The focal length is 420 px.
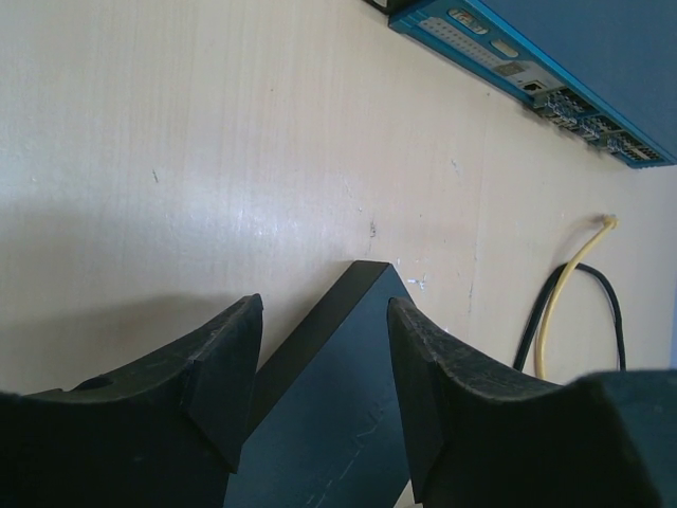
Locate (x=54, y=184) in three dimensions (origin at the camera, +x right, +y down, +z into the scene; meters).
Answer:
(-0.091, -0.024, 0.129)

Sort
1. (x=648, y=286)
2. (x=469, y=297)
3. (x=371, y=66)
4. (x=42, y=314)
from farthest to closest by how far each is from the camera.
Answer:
1. (x=648, y=286)
2. (x=469, y=297)
3. (x=371, y=66)
4. (x=42, y=314)

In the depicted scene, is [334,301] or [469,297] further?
[469,297]

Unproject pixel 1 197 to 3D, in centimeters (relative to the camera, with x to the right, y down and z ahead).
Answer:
(-10.1, -1.9, 12.1)

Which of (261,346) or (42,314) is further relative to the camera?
(261,346)

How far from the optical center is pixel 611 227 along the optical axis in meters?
0.394

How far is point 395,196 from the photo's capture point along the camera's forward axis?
0.230 metres

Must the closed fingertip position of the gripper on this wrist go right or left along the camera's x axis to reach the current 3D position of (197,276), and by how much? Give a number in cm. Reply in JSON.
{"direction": "left", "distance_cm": 5.0}

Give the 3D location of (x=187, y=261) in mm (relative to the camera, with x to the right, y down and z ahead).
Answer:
(-59, 1, 158)

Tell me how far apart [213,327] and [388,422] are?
12.2 cm

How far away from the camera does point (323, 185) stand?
198 mm

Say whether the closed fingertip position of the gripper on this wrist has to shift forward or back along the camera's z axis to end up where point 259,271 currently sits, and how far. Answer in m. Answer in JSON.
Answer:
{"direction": "forward", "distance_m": 0.028}

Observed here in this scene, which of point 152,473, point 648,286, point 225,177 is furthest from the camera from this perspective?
point 648,286

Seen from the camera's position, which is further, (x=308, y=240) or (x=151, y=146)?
(x=308, y=240)

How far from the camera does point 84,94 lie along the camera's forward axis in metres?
0.133

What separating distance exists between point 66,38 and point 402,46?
0.536 feet

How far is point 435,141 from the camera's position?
0.823ft

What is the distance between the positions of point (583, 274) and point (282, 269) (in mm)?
350

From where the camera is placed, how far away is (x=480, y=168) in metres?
0.284

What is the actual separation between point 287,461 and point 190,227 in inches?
3.89

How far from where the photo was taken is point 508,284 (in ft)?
1.034

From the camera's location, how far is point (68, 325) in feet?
0.438

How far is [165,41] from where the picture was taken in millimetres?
148

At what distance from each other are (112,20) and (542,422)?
0.167 metres

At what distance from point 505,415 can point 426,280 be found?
210 millimetres

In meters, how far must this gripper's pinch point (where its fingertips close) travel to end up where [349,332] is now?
0.035

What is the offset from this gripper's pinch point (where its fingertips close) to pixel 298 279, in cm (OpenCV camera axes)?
(-1.4, -0.7, 4.2)
